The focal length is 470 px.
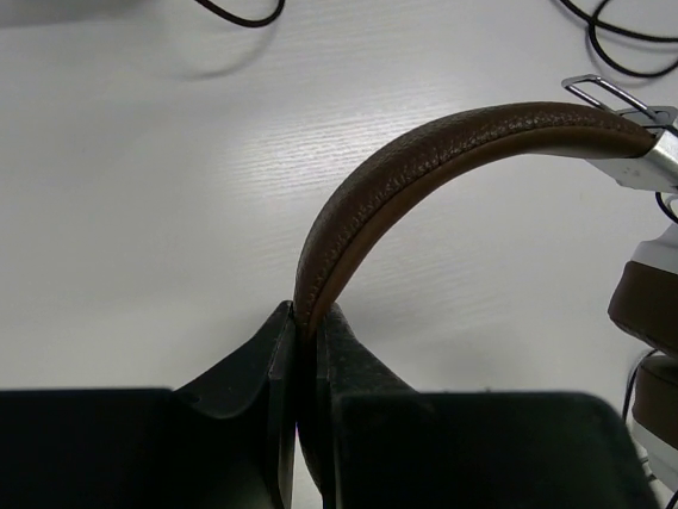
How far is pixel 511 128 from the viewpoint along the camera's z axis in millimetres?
115

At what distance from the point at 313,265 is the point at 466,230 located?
0.23 metres

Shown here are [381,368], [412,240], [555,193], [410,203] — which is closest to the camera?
[381,368]

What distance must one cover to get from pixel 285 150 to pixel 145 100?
0.09 metres

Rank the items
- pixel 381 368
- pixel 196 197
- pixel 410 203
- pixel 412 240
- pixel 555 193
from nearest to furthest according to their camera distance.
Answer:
1. pixel 381 368
2. pixel 410 203
3. pixel 196 197
4. pixel 412 240
5. pixel 555 193

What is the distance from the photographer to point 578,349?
34.1 cm

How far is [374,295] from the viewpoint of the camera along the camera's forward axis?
0.31 metres

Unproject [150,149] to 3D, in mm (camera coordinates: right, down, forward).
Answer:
(-119, -66, 292)

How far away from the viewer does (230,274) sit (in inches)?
11.65

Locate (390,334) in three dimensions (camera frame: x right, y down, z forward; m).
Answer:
(0.034, 0.054, 0.314)

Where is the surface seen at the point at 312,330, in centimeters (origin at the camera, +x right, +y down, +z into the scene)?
(-0.7, 1.9, 11.8)

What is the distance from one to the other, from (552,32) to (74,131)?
34.6 centimetres

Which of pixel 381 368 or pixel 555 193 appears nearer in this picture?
pixel 381 368

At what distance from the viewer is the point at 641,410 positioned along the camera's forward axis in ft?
0.57

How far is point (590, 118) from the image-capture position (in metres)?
0.12

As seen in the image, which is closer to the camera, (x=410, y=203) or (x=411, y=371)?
(x=410, y=203)

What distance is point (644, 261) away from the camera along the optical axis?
0.543ft

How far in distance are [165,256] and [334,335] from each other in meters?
0.21

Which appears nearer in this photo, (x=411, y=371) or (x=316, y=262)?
(x=316, y=262)

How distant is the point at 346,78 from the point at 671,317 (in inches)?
9.58

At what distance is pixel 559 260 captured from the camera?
34.4 centimetres

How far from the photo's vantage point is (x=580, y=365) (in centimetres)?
34.1

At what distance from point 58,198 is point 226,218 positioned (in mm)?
101
